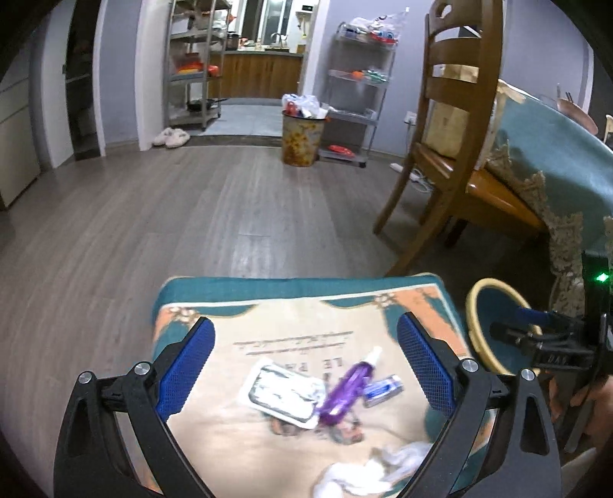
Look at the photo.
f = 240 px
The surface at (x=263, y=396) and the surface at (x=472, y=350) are 35.8 centimetres apart.
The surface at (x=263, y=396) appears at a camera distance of 24.3 centimetres.
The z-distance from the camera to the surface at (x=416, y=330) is 9.4 centimetres.
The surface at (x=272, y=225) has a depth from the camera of 86.0 centimetres.
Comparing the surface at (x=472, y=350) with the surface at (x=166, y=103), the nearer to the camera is the surface at (x=472, y=350).
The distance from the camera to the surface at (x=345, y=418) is 24.1 centimetres.
